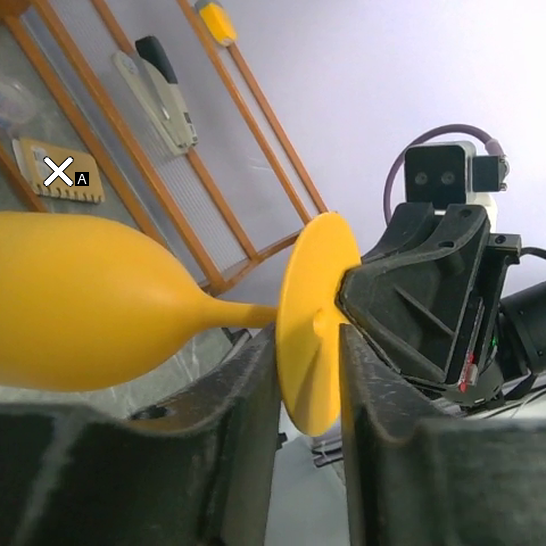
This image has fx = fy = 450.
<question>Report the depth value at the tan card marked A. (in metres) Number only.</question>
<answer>0.600</answer>
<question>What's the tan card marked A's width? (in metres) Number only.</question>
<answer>0.113</answer>
